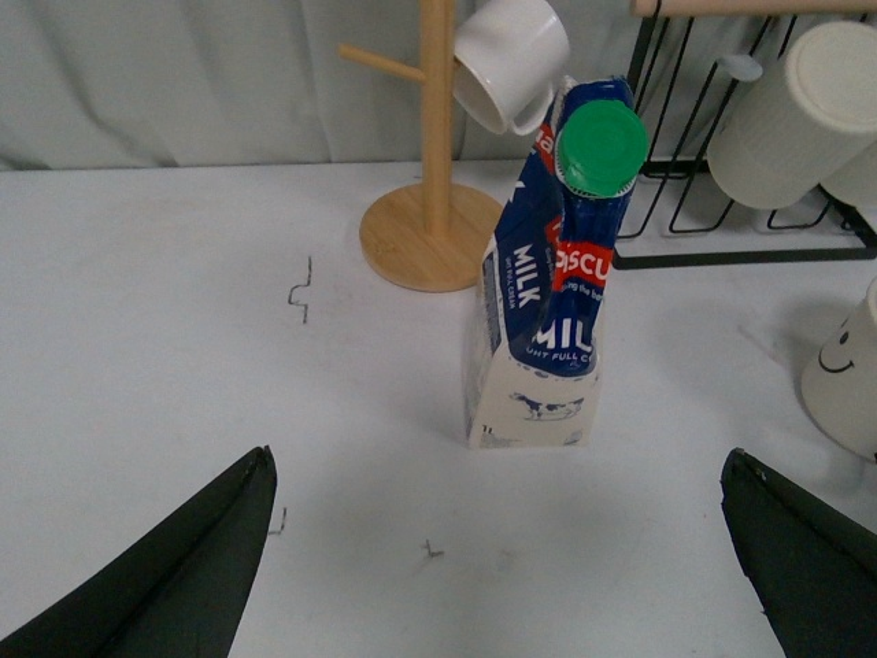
Is my end effector aligned on the cup at (513,44) inside 4 centimetres? True or false?
False

In the direction the gripper is pointing, how far off is the cup at (513,44) in cm?
30.4 centimetres

